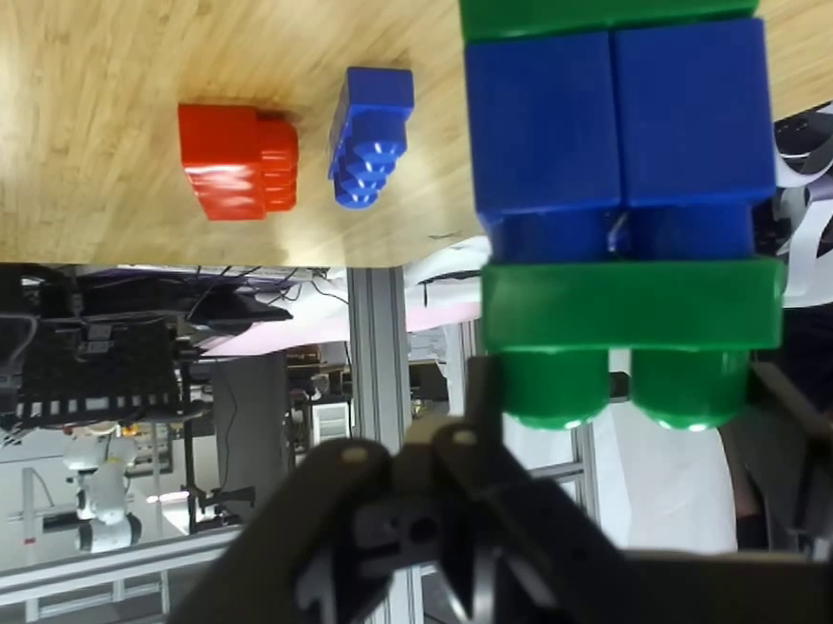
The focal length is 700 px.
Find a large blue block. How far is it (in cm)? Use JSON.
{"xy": [694, 110], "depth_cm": 14.1}
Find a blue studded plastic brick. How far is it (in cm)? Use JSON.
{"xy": [538, 80], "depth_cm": 14.3}
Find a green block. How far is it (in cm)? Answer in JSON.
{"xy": [517, 1], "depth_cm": 14.1}
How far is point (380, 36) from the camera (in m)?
0.29
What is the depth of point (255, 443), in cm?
278.1
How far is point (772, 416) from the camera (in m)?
0.15
